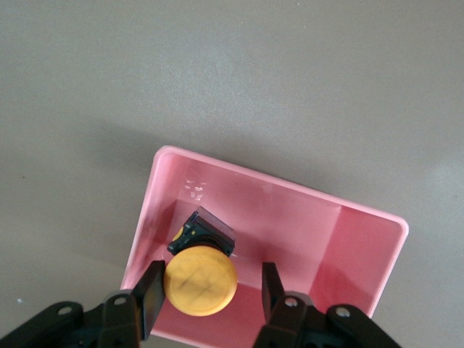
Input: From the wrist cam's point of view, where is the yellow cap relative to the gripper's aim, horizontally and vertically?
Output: left by 7 millimetres, up by 8 millimetres
